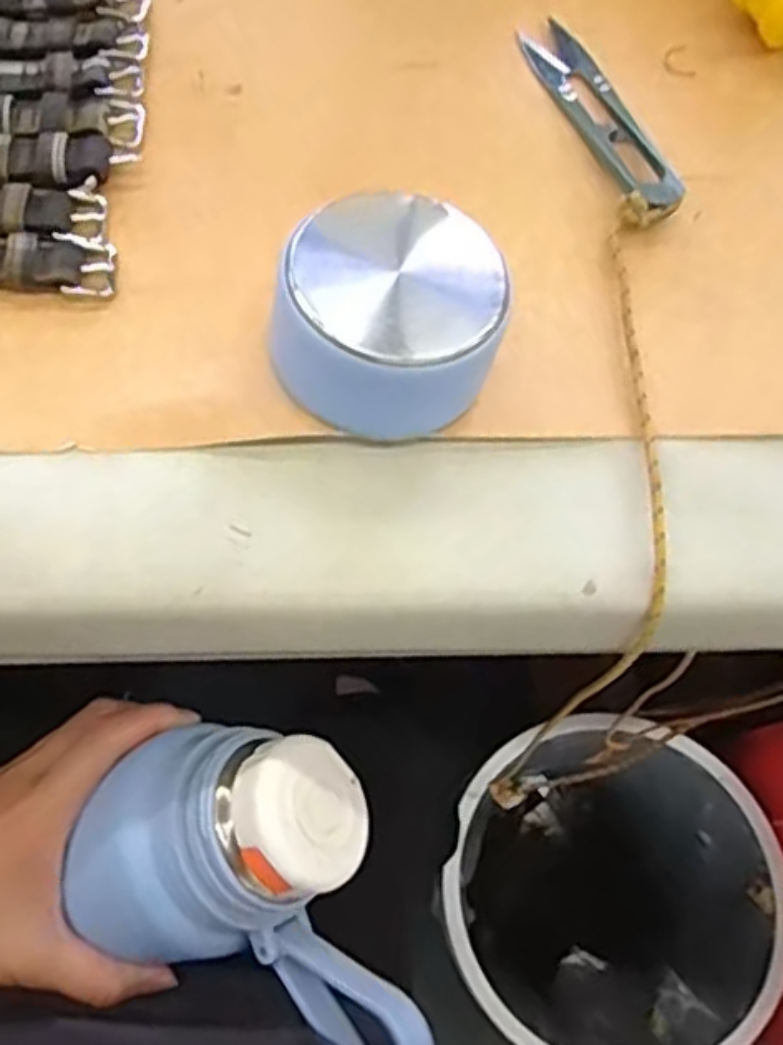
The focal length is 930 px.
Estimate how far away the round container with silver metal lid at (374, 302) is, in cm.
29.6
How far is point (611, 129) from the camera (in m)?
0.342
